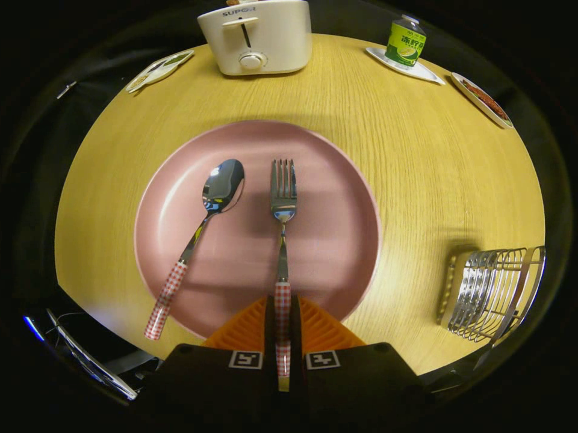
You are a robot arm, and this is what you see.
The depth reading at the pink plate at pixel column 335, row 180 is 15.7 centimeters.
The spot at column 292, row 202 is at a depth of 15.7 centimeters.
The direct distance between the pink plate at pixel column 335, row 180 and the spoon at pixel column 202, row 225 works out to 11.9 centimeters.
